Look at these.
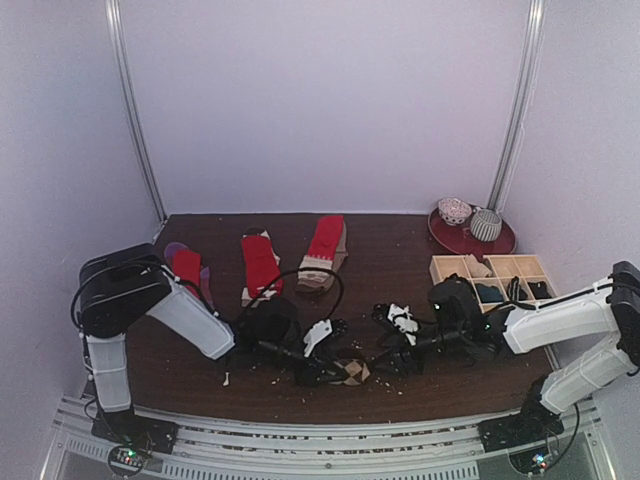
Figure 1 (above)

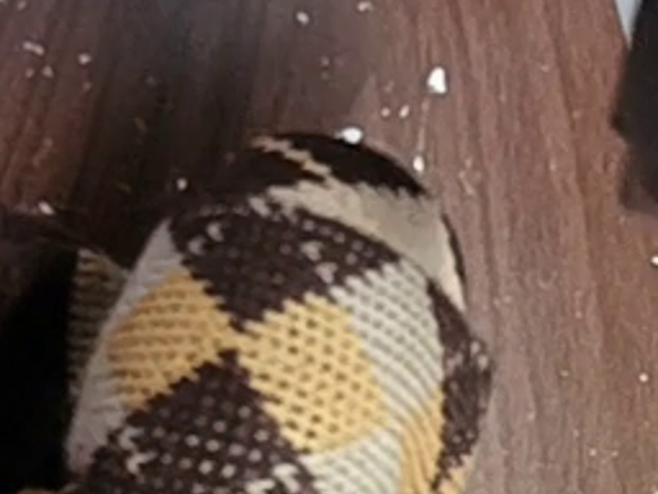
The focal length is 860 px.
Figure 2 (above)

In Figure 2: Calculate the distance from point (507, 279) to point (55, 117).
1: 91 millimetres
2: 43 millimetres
1: 91 millimetres
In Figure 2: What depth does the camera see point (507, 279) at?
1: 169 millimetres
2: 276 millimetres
1: 169 millimetres
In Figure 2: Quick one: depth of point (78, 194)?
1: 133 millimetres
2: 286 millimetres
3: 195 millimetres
1: 133 millimetres
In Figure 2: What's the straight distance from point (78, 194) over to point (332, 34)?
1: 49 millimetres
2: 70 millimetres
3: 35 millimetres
2: 70 millimetres
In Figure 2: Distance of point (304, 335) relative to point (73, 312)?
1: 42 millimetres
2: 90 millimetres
1: 42 millimetres
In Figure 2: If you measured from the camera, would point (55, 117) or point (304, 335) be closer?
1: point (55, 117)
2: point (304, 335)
2: point (304, 335)
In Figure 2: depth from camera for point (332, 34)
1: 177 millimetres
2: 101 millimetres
1: 177 millimetres
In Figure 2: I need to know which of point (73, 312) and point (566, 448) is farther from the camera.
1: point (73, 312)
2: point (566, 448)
2: point (566, 448)
